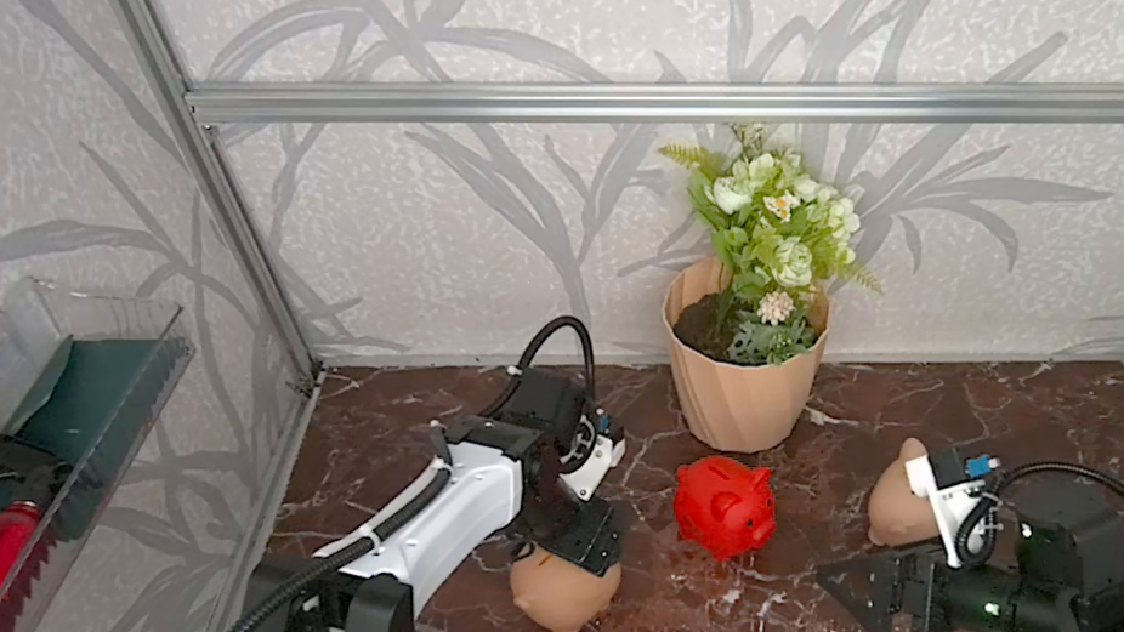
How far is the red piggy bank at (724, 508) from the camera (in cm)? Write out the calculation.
Real size: about 11.1 cm
Edges: (673, 508), (775, 508)
Size in pixels = 775 - 673 = 102 px
Focal length: about 890 px
Distance = focal length * real size / size in pixels = 890 * 11.1 / 102 = 96.9 cm
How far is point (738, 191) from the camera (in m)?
0.965
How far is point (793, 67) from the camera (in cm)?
95.5
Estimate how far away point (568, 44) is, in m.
0.933
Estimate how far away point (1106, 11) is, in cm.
91.2
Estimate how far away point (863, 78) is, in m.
0.967
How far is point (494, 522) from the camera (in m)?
0.661
